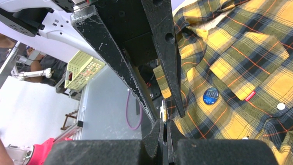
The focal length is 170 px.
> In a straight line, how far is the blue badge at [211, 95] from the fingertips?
Close to 28.1 cm.
